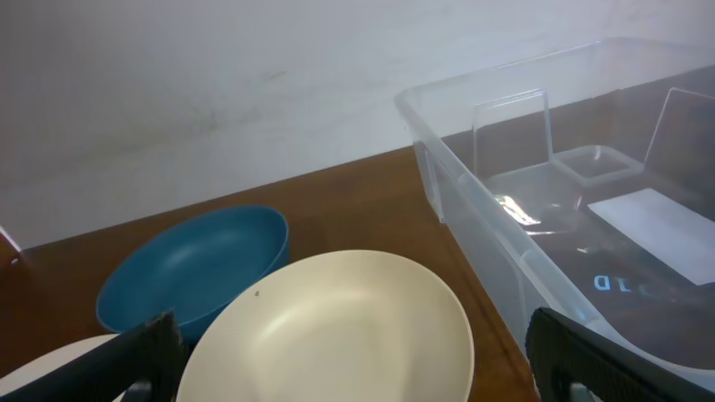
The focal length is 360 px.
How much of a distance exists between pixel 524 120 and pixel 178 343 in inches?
18.00

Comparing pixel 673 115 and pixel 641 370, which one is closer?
pixel 641 370

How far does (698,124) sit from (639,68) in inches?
3.55

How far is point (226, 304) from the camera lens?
12.48 inches

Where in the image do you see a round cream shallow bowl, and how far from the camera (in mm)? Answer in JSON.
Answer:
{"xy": [341, 325], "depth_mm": 318}

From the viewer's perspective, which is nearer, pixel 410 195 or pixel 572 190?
pixel 572 190

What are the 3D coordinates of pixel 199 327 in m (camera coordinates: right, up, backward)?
(-0.140, -0.110, -0.315)

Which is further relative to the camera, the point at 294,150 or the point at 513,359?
the point at 294,150

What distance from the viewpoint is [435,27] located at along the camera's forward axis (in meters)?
0.543

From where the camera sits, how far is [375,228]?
44.1 centimetres

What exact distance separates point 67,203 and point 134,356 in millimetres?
669

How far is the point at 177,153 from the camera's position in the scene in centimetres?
57.5

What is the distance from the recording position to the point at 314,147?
0.604 metres

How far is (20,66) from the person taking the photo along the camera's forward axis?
490mm

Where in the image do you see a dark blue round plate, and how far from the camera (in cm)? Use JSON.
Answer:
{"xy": [191, 268], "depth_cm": 44.8}

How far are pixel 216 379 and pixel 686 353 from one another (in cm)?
31.9

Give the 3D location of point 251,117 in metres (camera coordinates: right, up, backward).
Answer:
(-0.167, 0.131, -0.565)

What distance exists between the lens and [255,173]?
610 millimetres

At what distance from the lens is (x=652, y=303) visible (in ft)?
0.880
